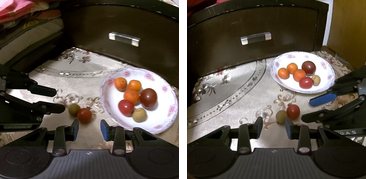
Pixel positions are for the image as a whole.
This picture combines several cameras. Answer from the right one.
Depth-wise, of the flowered tablecloth located at 229,96 and the green fruit located at 281,115, the nearer is the green fruit.
From the camera's viewpoint, the farther of the surface at 336,103 and the white flowered plate located at 330,68 is the white flowered plate located at 330,68.
The range from the camera to the dark red tomato located at 308,67 is 26.0 centimeters.
In camera coordinates, the surface at 283,80 has a depth of 26.7 centimeters.
The scene depth at the small tan fruit located at 316,80 is 24.1 centimeters.
Taking depth into account, the green fruit located at 281,115 and the dark red tomato located at 308,67 are 14.9 centimeters apart.
Between the surface at 216,49 and the surface at 276,37, the one more in the foreground is the surface at 216,49.
